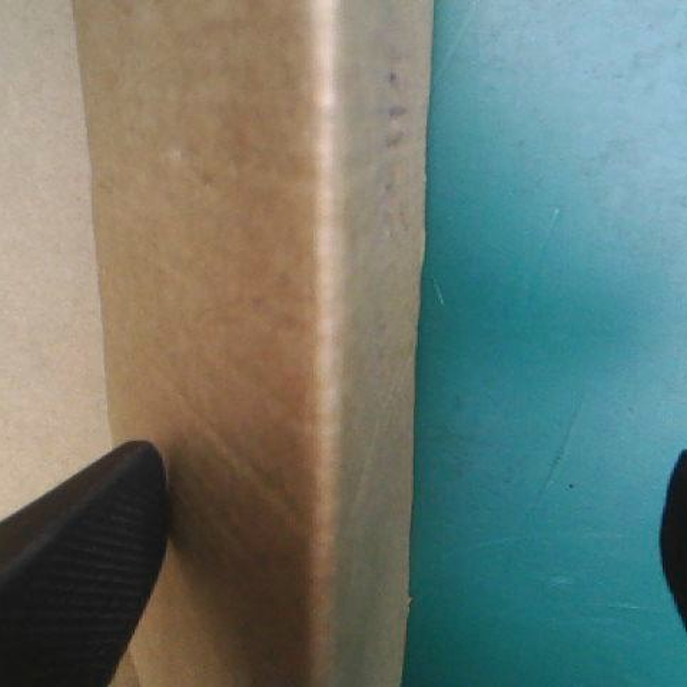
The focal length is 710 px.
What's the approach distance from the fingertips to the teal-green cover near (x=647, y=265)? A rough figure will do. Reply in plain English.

6 cm or so.

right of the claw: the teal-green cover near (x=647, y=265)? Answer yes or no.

yes

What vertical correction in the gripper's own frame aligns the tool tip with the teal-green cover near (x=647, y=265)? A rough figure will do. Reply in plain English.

It's 2 cm up.

